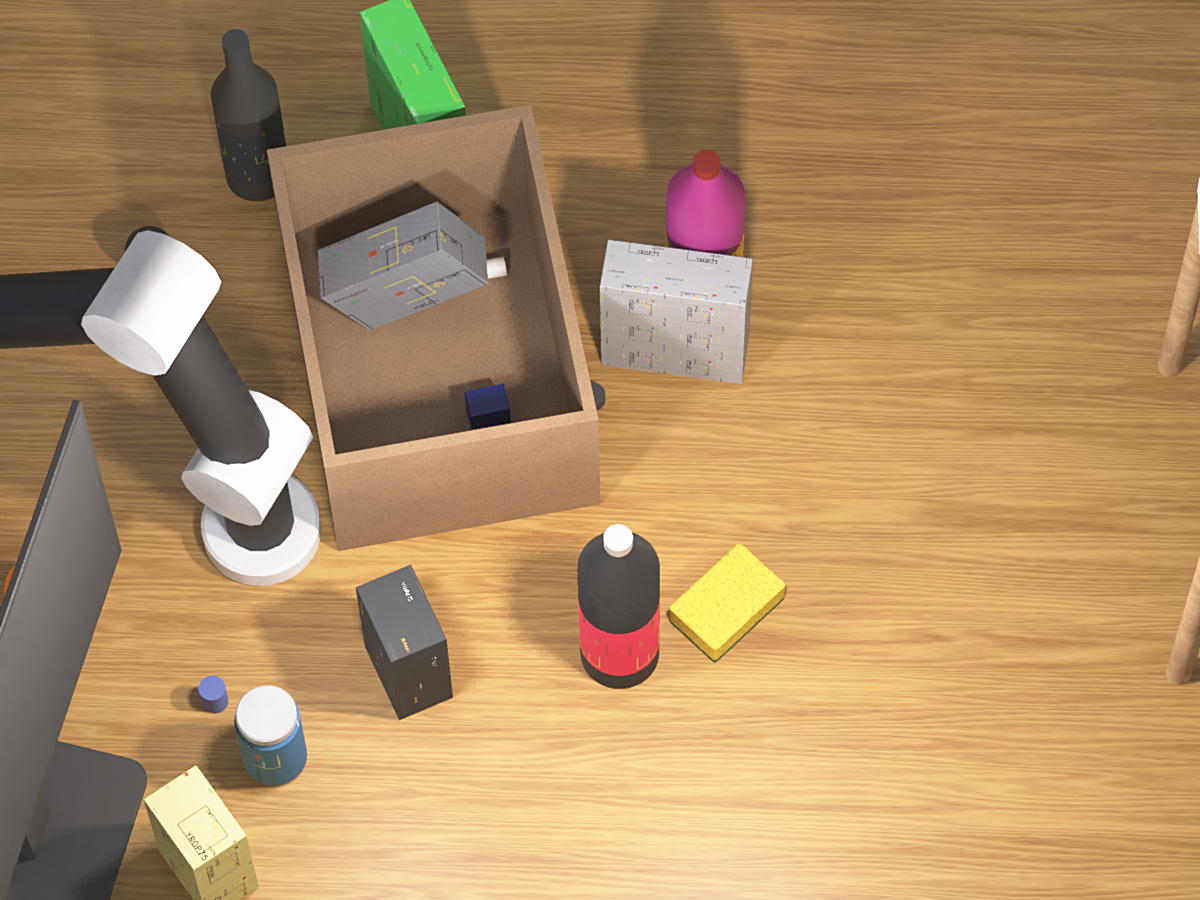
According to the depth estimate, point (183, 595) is 15.4 feet from the camera.
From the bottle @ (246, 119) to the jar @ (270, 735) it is 2.4 feet.
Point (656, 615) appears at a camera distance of 14.9 feet.
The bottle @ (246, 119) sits 15.6 feet from the camera.
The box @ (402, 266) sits 15.5 feet from the camera.
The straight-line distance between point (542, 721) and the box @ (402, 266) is 1.8 feet.
